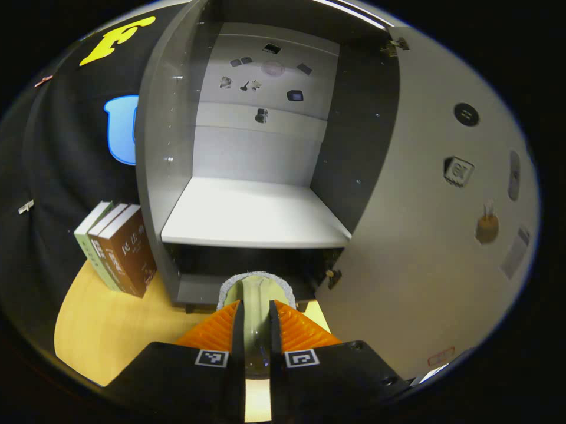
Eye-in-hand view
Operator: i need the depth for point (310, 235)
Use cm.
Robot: That's 32.6cm.
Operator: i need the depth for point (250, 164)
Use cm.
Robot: That's 51.0cm.
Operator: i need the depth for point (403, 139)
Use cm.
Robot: That's 22.4cm.
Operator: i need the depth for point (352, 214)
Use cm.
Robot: That's 36.6cm.
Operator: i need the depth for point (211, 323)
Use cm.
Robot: That's 8.9cm.
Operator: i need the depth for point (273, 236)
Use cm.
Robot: That's 30.0cm.
